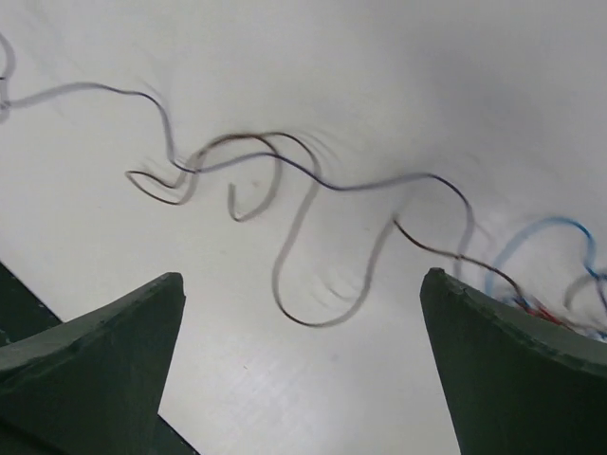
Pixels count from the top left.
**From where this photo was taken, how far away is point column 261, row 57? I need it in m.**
0.277 metres.

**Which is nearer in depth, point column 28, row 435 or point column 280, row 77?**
Point column 28, row 435.

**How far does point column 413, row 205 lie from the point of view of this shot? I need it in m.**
0.268 metres.

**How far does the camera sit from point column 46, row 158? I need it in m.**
0.351 metres.

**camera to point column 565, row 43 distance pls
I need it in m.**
0.223 metres.

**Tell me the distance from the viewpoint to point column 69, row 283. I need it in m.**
0.373 metres.

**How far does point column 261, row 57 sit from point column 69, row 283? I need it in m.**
0.270 metres.

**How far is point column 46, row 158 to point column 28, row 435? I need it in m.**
0.350 metres.

